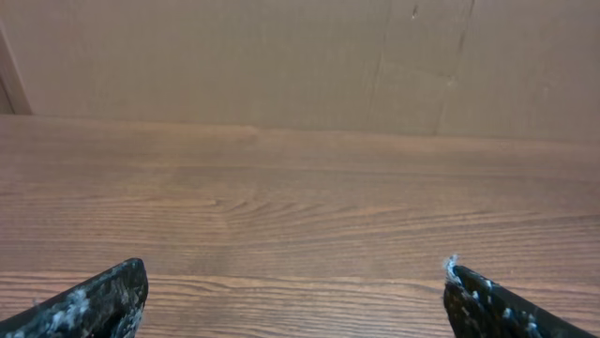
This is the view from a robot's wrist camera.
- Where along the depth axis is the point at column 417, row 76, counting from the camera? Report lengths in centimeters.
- About 58.1 centimeters.
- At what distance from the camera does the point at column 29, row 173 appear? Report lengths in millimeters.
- The camera is 427 millimeters from the point at column 29, row 173.
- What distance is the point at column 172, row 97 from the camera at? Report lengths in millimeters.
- About 598 millimeters.
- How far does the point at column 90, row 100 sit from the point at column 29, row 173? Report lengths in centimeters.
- Somewhere around 22.8 centimeters.
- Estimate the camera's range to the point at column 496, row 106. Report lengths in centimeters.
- Approximately 61.3 centimeters.
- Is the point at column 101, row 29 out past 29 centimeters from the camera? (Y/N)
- Y
